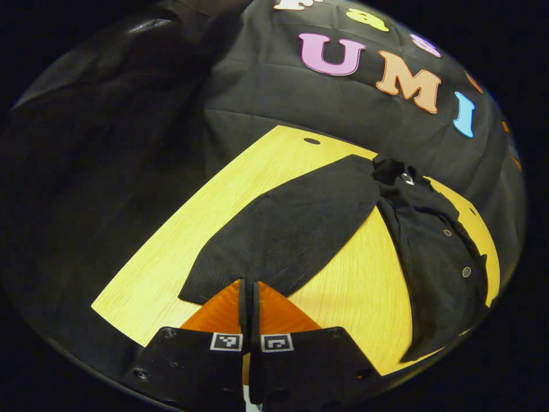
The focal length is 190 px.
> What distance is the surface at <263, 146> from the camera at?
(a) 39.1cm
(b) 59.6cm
a
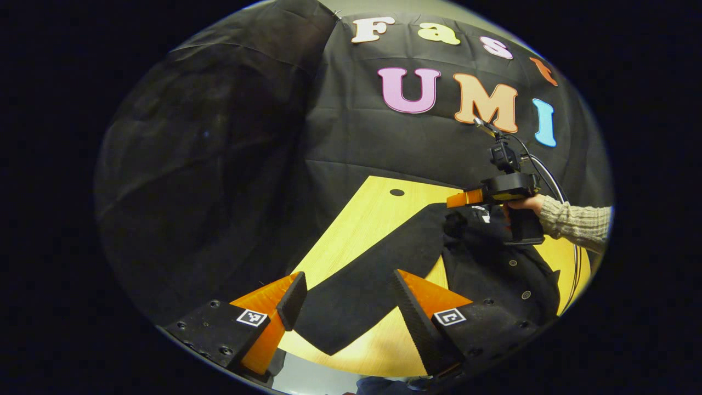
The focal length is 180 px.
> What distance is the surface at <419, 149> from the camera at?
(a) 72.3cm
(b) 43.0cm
a
